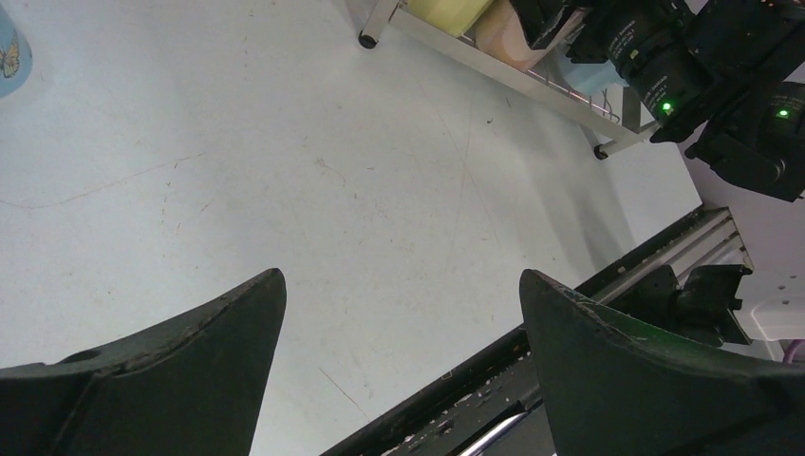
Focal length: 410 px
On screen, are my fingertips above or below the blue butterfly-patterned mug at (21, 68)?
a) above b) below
b)
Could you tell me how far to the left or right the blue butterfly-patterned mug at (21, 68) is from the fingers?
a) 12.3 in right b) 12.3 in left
b)
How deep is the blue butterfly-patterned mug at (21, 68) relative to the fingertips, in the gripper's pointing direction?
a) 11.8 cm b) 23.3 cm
b)
